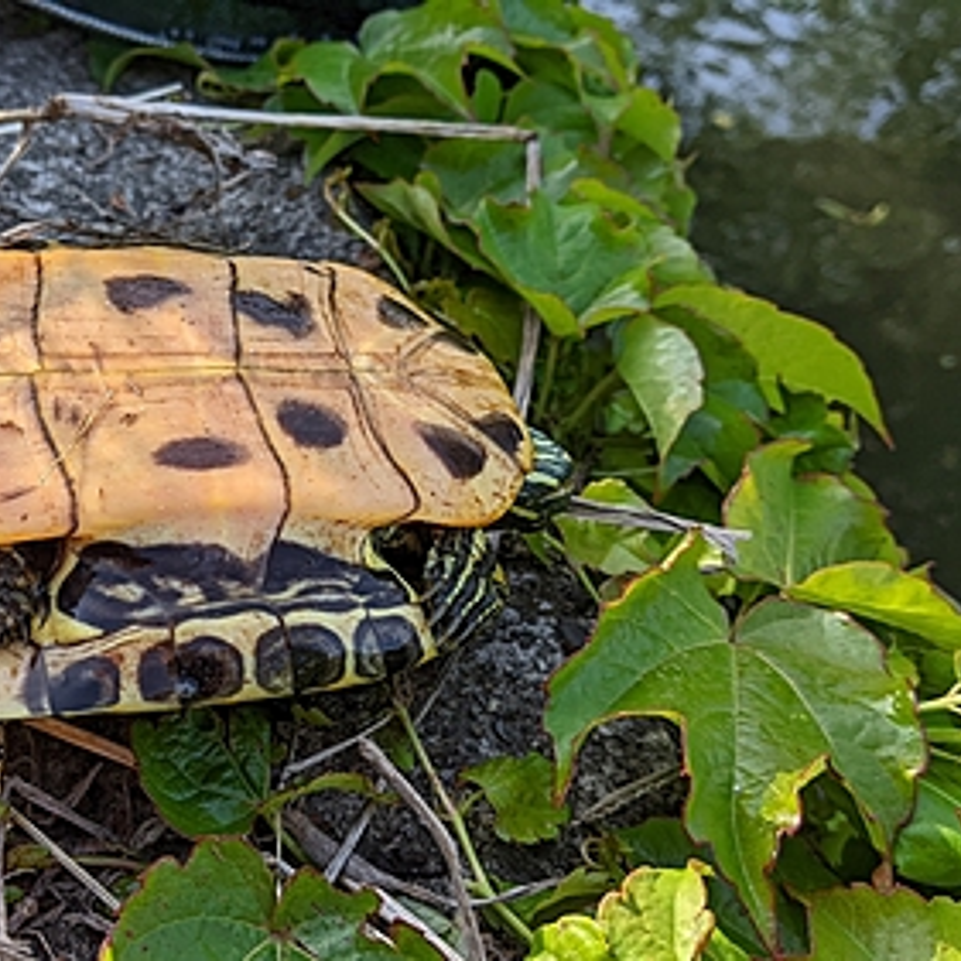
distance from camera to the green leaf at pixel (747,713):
0.446 meters
